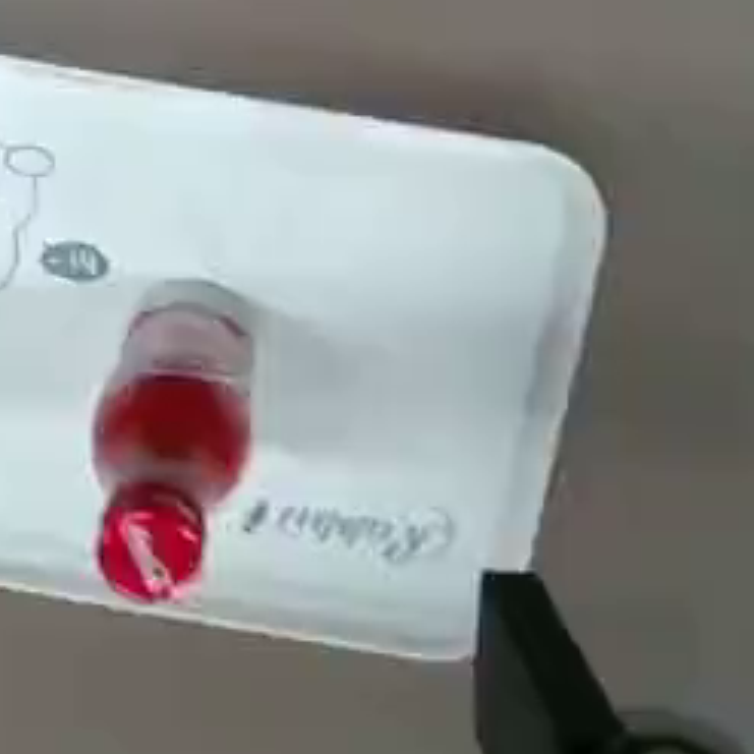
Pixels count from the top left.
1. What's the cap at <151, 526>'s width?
around 27 millimetres
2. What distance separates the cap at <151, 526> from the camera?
around 305 millimetres
